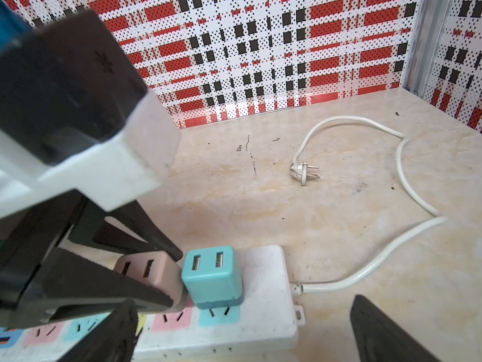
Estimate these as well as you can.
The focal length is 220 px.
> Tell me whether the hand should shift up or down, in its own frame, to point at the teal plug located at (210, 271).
For pointing at the teal plug located at (210, 271), the required vertical shift in the gripper frame is down.
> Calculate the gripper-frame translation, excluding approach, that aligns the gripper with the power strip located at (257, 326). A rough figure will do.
I'd say 14 millimetres right and 77 millimetres down.
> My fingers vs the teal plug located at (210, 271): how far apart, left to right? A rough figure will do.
21 millimetres left to line up with the teal plug located at (210, 271).
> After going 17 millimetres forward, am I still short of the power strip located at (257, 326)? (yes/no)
yes
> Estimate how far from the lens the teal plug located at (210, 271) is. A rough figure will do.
It's roughly 157 millimetres from the lens.
